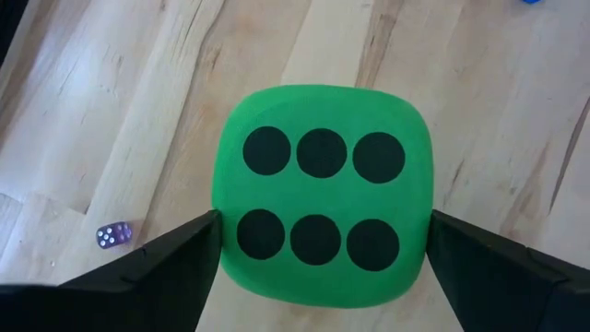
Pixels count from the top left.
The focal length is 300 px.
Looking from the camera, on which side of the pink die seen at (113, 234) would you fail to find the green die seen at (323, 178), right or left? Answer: Left
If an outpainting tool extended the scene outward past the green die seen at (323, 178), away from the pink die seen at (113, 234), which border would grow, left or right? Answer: Right
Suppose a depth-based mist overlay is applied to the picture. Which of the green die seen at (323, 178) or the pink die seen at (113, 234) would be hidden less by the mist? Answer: The green die
